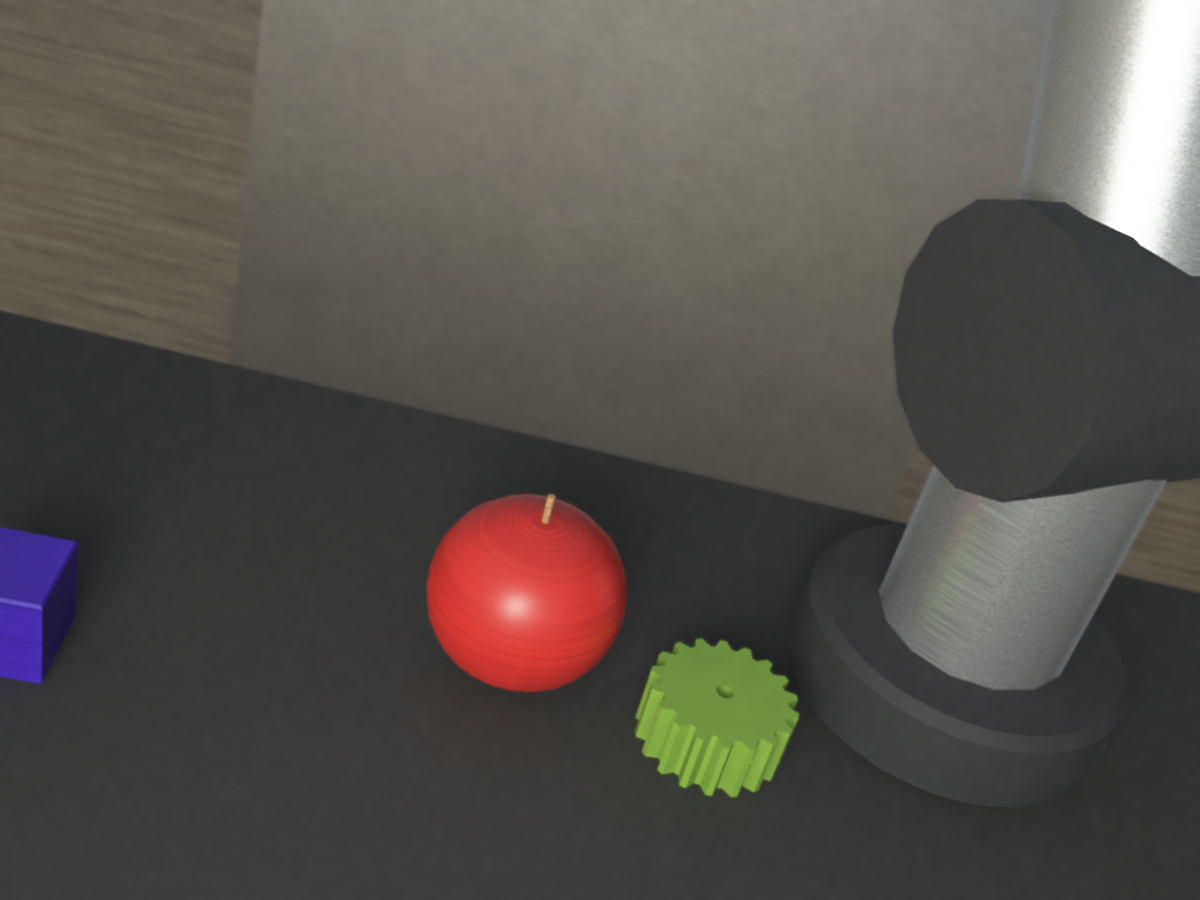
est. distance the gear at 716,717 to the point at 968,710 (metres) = 0.087
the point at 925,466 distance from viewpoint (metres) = 1.999
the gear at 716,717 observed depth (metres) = 0.478
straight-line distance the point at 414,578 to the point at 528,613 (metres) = 0.087
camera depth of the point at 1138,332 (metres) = 0.409
